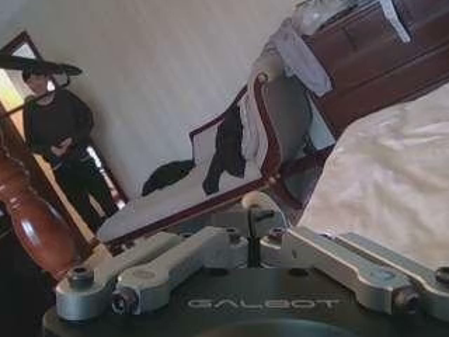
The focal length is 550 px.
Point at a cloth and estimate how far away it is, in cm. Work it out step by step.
Position in the image: (300, 61)
Edges: (278, 28), (323, 94)
Size in the image = sqrt((323 - 278)^2 + (94 - 28)^2) = 80 px
True size ≈ 49.3 cm
Depth = focal length * true size / size in the image = 550 * 49.3 / 80 = 338.9 cm
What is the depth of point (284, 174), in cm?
347.6
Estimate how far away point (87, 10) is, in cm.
447.0
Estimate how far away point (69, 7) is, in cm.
453.1
